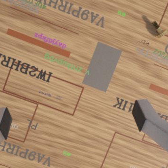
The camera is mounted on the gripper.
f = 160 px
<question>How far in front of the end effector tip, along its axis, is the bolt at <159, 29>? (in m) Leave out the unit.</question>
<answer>0.131</answer>
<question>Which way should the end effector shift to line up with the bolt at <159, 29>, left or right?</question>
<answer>right</answer>
